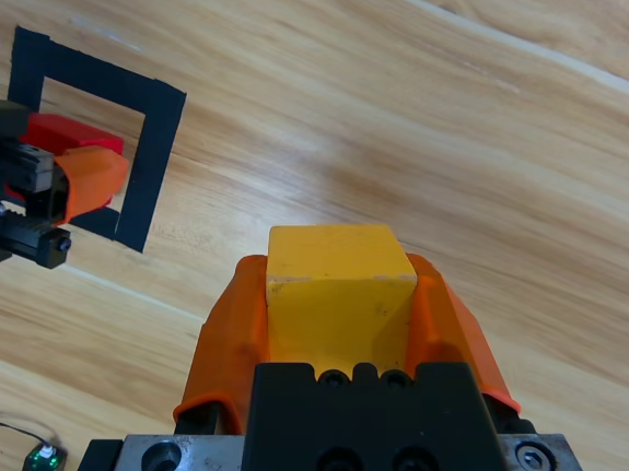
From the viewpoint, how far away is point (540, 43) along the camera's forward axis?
8.62 inches

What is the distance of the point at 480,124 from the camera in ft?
0.761

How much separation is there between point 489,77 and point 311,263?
163mm

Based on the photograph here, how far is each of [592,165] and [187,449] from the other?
0.246 meters

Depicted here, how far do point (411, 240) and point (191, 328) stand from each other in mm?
153

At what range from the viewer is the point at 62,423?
31.2 cm

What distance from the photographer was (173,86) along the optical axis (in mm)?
242

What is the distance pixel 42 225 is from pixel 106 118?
0.338 feet

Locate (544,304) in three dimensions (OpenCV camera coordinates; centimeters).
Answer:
(13.9, 4.2, 25.5)

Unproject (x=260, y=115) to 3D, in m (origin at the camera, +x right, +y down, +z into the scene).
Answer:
(-0.030, -0.067, 0.242)

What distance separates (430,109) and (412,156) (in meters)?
0.026

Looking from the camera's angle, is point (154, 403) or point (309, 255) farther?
point (154, 403)

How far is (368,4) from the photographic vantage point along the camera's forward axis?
0.222 m

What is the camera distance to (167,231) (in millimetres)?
265

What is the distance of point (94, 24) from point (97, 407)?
252 mm

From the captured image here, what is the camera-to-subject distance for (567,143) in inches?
9.08

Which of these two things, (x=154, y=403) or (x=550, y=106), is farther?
(x=154, y=403)

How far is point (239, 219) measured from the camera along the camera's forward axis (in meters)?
0.259

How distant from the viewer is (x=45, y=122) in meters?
0.214

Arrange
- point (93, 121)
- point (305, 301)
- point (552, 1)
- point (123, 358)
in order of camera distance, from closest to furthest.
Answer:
point (305, 301) → point (552, 1) → point (93, 121) → point (123, 358)

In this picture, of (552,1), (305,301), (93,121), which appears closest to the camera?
(305,301)

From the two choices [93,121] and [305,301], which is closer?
[305,301]

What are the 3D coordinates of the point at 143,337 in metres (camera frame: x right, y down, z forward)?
(-0.115, 0.069, 0.286)
